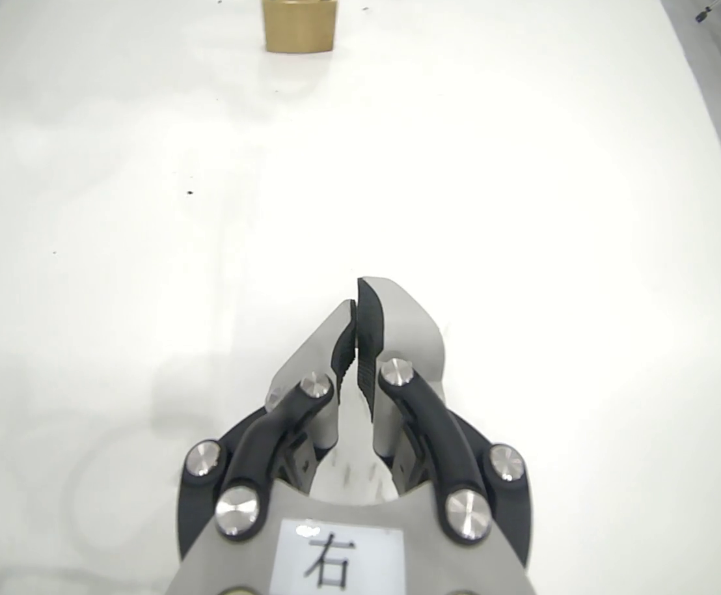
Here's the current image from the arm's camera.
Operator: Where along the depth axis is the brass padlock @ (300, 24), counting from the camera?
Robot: approx. 0.185 meters
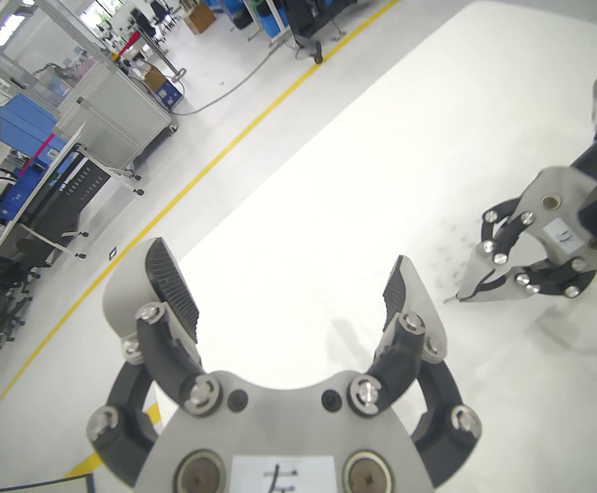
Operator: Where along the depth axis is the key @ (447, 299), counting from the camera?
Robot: approx. 0.252 meters
